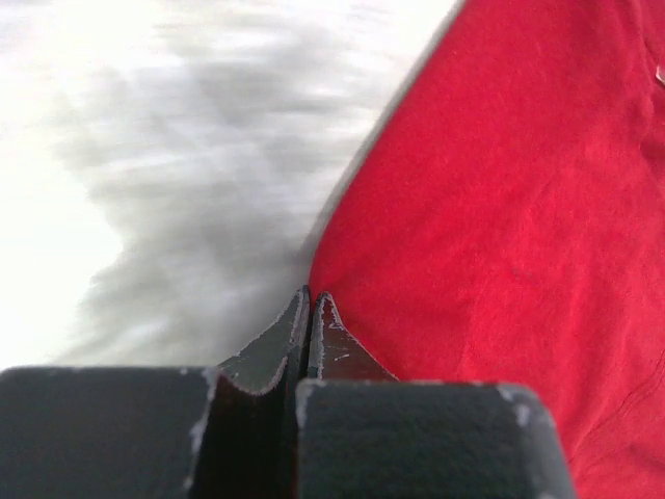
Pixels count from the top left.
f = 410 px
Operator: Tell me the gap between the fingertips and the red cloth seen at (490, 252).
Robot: About 3.3 in straight-line.
